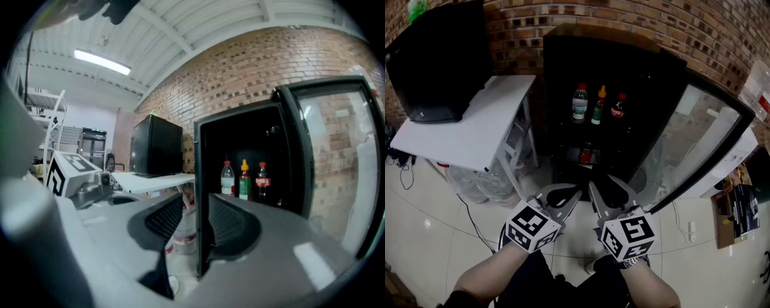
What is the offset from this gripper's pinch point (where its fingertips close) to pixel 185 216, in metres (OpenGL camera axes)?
(-0.048, -0.404, -0.451)

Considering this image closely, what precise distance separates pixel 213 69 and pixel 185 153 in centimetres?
102.4

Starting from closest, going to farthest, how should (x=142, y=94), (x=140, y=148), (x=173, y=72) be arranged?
1. (x=140, y=148)
2. (x=173, y=72)
3. (x=142, y=94)

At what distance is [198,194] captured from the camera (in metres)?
0.362

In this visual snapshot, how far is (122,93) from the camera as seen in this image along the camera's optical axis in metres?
2.013

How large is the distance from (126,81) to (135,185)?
2.736 m

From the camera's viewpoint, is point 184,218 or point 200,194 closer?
point 200,194

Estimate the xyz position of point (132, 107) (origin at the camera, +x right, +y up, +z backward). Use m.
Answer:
(-1.954, 1.393, -2.447)

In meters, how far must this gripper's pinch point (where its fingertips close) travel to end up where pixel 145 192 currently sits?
0.324

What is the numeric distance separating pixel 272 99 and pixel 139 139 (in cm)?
88.3

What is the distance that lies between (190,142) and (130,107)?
2.780 m

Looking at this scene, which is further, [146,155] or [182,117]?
[182,117]

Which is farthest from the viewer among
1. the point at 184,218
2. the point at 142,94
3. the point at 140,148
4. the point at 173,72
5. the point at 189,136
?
the point at 142,94

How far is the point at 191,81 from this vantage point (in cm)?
101.3

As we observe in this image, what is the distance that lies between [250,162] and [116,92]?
3.398m

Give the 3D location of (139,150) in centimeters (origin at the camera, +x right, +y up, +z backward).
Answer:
(-44.7, 0.4, -68.7)

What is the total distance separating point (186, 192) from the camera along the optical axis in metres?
0.874

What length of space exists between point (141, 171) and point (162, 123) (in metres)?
0.430

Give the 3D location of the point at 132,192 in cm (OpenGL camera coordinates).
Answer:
(-23.8, -15.9, -29.6)

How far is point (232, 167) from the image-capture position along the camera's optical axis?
23.28 inches

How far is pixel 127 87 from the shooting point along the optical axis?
6.490 feet

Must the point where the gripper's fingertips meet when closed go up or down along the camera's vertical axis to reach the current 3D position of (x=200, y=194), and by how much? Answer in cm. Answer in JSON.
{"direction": "down", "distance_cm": 12.6}

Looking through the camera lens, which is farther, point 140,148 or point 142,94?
point 142,94

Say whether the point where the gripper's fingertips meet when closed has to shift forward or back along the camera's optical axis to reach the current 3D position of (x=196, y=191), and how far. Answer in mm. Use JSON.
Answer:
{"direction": "forward", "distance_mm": 264}

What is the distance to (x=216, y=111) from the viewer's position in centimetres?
77.2

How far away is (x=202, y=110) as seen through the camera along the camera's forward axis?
86.4 centimetres

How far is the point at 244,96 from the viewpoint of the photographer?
620 millimetres
